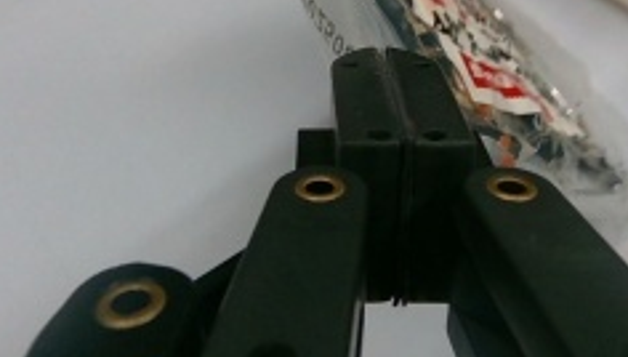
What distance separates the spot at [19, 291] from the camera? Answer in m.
0.238m
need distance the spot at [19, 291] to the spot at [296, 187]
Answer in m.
0.200m
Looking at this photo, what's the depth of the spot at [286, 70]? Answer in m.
0.310m
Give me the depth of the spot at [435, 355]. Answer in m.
0.232m
